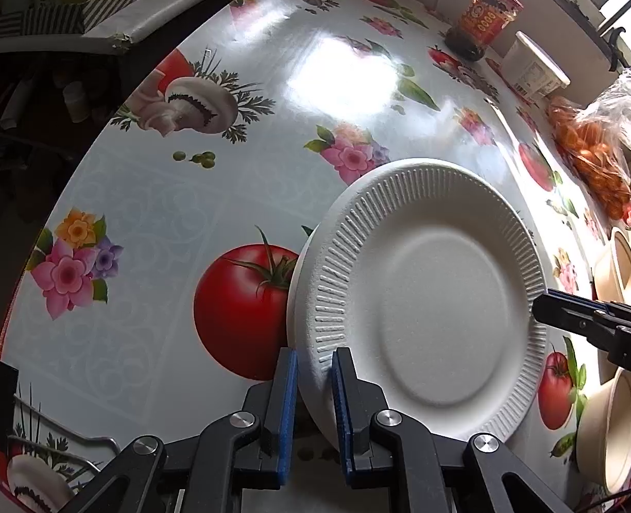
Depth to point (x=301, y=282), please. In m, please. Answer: around 0.132 meters
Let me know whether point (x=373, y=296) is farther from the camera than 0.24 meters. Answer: no
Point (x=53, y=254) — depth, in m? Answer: around 0.122 meters
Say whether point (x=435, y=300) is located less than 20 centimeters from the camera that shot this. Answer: yes
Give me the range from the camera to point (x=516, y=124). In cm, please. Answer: around 32.9 centimeters
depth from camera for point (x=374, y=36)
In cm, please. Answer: around 29.2 centimeters
